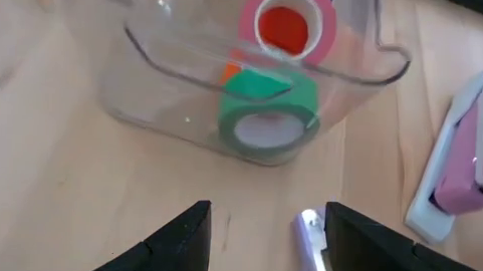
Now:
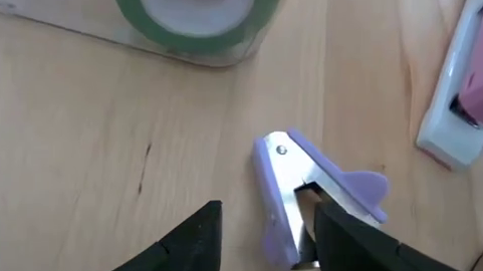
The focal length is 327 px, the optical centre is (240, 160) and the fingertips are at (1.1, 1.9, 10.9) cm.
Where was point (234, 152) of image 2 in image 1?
[282, 224]
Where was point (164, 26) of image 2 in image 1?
[243, 143]
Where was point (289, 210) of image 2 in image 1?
[318, 262]
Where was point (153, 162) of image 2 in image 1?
[232, 229]
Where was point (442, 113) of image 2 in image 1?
[423, 201]
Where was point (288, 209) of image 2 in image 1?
[317, 262]
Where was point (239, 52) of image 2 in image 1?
[287, 157]
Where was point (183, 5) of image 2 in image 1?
[257, 132]
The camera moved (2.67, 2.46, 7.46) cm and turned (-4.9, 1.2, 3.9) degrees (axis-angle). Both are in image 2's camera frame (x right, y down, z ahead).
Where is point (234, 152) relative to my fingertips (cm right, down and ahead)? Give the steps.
Same point in image 1: (282, 224)
Lens distortion: small
With the camera's turn undone = (282, 224) rotated by (4.9, -1.2, -3.9) degrees = (278, 193)
Shift in x = 278 - 234 = 44 px
Pixels from centre = 278 - 240 = 38 px
Depth = (focal length * move right - pixels from centre * move ahead) / shift = (327 * 2.67 - 38 * 7.46) / 44 = (873.09 - 283.48) / 44 = 589.61 / 44 = 13.4 cm
Right of the camera = (x - centre x) * depth / focal length = (234 - 240) * 13.4 / 327 = -0.2 cm
Down from the camera = (y - centre y) * depth / focal length = (152 - 160) * 13.4 / 327 = -0.3 cm
Offset = (right, down, depth) - fingertips = (-0.2, -0.3, 13.4) - (1.1, 1.9, 10.9) = (-1.3, -2.2, 2.5) cm
Would the fingertips close on that exact spot? no
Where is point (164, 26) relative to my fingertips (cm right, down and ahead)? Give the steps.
Same point in image 1: (243, 143)
Lens distortion: small
With the camera's turn undone = (243, 143) rotated by (4.9, -1.2, -3.9) degrees = (234, 115)
Shift in y = 115 - 26 = 89 px
Pixels from centre = 115 - 160 = -45 px
Depth = (focal length * move down - pixels from centre * move ahead) / shift = (327 * 2.46 - (-45) * 7.46) / 89 = (804.42 - (-335.7)) / 89 = 1140.12 / 89 = 12.8 cm
Right of the camera = (x - centre x) * depth / focal length = (164 - 240) * 12.8 / 327 = -3.0 cm
Down from the camera = (y - centre y) * depth / focal length = (26 - 160) * 12.8 / 327 = -5.2 cm
Offset = (right, down, depth) - fingertips = (-3.0, -5.2, 12.8) - (1.1, 1.9, 10.9) = (-4.1, -7.1, 1.9) cm
Would the fingertips close on that exact spot? no
